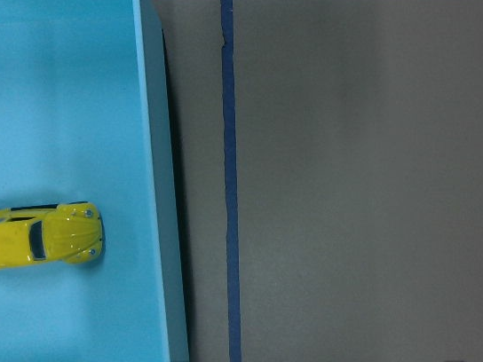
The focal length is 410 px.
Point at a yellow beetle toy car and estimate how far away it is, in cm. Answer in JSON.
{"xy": [49, 236], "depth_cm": 31.8}
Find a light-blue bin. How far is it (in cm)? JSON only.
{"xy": [144, 114], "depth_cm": 25.0}
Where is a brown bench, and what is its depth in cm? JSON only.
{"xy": [391, 184], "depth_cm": 35.7}
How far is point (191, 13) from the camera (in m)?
0.34
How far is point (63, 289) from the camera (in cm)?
34.5
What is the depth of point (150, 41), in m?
0.28
